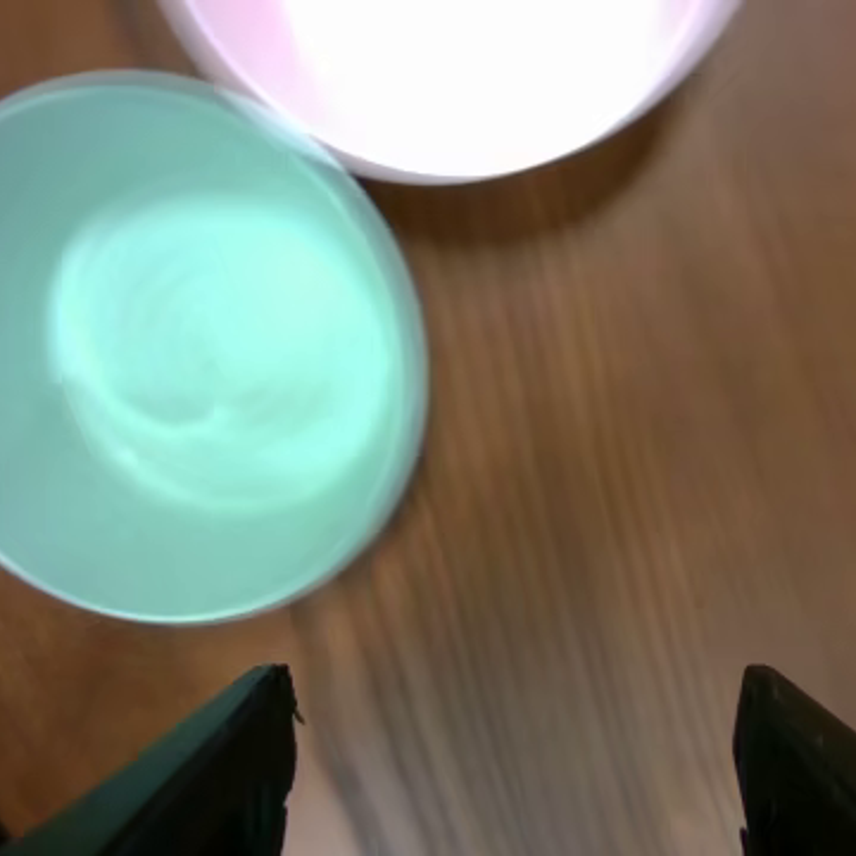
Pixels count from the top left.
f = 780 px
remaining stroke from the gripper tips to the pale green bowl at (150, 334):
5.4 inches
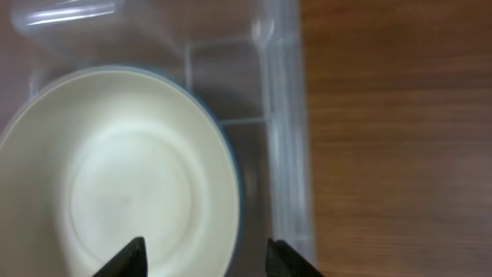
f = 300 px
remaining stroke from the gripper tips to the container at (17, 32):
10.4 inches
